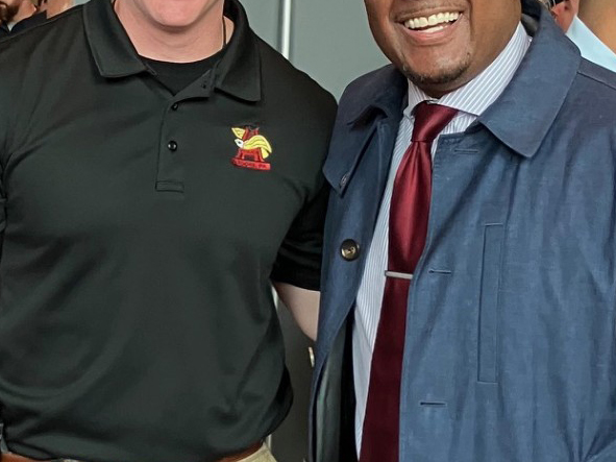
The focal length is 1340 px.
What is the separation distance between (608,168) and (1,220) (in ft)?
2.36

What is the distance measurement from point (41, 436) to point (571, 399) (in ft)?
2.10

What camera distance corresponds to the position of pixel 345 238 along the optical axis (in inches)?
64.2

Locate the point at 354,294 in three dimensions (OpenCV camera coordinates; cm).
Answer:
(6, 8, 161)

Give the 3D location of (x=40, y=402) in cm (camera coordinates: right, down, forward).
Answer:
(-32, 20, 162)

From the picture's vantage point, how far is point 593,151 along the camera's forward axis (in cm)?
145

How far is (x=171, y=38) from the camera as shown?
167 centimetres

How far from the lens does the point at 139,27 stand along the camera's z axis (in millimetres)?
1688

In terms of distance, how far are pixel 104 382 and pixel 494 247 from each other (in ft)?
1.63

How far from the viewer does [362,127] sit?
1.69 metres

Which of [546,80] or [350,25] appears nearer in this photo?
[546,80]

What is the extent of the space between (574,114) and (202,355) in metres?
0.53

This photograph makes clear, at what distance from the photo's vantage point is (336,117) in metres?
1.78

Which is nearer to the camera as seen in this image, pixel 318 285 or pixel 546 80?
pixel 546 80

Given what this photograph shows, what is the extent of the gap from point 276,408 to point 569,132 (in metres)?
0.56

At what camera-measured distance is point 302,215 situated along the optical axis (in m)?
1.77

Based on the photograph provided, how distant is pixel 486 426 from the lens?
1.48 meters

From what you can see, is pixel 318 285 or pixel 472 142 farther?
pixel 318 285

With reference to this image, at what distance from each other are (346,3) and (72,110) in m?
1.81

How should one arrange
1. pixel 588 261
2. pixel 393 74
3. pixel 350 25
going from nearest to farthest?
pixel 588 261 → pixel 393 74 → pixel 350 25

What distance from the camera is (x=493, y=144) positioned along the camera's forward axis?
1.51 meters

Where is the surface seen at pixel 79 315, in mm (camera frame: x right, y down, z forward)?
(-272, 100, 1608)

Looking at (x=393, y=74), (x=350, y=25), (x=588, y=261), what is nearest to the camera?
(x=588, y=261)
